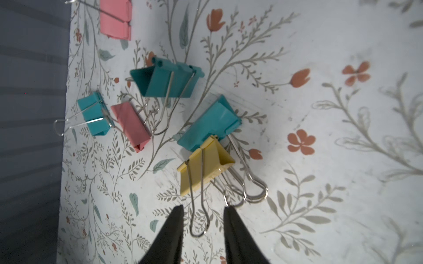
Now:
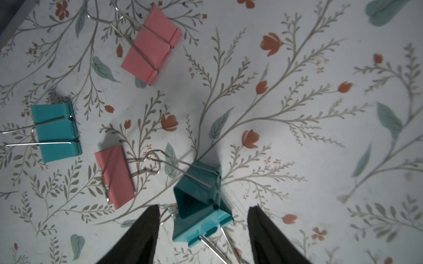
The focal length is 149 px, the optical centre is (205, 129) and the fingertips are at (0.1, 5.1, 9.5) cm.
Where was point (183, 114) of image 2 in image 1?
[156, 44]
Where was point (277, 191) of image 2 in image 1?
[269, 51]
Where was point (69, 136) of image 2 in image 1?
[102, 114]
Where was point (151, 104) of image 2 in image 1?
[136, 55]
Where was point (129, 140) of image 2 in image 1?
[133, 95]
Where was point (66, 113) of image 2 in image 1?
[97, 99]
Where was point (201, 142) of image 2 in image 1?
[177, 58]
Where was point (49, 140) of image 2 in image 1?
[91, 119]
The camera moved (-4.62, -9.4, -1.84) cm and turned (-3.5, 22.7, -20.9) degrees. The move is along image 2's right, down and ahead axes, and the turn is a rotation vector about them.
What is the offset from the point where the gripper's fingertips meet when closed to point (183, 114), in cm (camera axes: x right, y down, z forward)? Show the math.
Match in image 1: (156, 44)
Lens distortion: small
With the camera's turn undone = (156, 44) rotated by (3.5, -22.7, 20.9) degrees = (122, -14)
Parallax in y = -14 - 114 = -128 px
Pixels from centre = -14 - 129 = -143 px
Depth = (focal length * move down - pixels from centre * move ahead) / parallax = (149 * (-9.4) - (-143) * (-1.84)) / (-128) = (-1400.6 - 263.12) / (-128) = -1663.72 / (-128) = 13.0 cm
Right of the camera = (x - centre x) * depth / focal length = (183 - 205) * 13.0 / 149 = -1.9 cm
Down from the camera = (y - centre y) * depth / focal length = (114 - 129) * 13.0 / 149 = -1.3 cm
From the fingertips = (right, down, depth) - fingertips = (-1.9, -1.3, 13.0) - (0.1, 5.1, 9.5) = (-2.0, -6.4, 3.5) cm
Between the fingers? no
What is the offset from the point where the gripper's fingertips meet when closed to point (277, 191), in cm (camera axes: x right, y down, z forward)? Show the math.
Match in image 1: (269, 51)
Lens distortion: small
With the camera's turn undone = (269, 51) rotated by (3.5, -22.7, 20.9) degrees = (231, 65)
Parallax in y = 65 - 191 = -126 px
Pixels from centre = 65 - 129 = -64 px
Depth = (focal length * move down - pixels from centre * move ahead) / parallax = (149 * (-9.4) - (-64) * (-1.84)) / (-126) = (-1400.6 - 117.76) / (-126) = -1518.36 / (-126) = 12.1 cm
Right of the camera: about 5.9 cm
Down from the camera: about 4.7 cm
From the fingertips = (right, down, depth) - fingertips = (5.9, 4.7, 12.1) - (0.1, 5.1, 9.5) = (5.8, -0.4, 2.6) cm
Between the fingers? no
